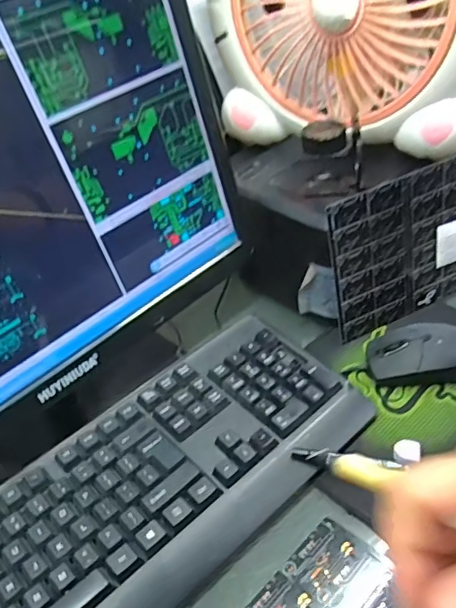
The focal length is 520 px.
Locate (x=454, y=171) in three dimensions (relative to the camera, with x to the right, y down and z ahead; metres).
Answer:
(0.207, -0.118, 0.480)

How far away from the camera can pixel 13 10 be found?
0.356 meters

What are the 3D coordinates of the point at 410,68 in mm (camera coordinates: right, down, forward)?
(158, -197, 467)

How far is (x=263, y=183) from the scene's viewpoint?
538 millimetres

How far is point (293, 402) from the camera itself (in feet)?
1.395

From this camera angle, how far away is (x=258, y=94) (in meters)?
0.539

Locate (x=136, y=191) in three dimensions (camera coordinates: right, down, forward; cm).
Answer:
(-7.0, -8.5, 43.7)

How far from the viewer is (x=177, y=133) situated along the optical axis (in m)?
0.450

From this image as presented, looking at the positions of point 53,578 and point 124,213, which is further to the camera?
point 124,213

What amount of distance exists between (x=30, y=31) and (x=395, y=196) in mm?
297

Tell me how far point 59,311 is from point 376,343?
48.0cm

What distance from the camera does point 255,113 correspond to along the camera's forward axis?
21.66 inches

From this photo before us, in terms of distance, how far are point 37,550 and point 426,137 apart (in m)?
0.465

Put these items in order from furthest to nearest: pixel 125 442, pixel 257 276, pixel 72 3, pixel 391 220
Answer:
1. pixel 257 276
2. pixel 391 220
3. pixel 125 442
4. pixel 72 3

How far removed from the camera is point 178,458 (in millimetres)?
398

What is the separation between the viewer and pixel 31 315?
0.405 m

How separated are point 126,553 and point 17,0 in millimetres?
356

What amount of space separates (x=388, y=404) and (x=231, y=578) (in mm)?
201

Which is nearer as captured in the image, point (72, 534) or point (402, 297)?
point (72, 534)

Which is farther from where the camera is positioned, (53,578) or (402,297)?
(402,297)

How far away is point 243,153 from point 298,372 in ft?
0.915

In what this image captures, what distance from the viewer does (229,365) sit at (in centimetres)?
46.0

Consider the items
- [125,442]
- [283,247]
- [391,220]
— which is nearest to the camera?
[125,442]
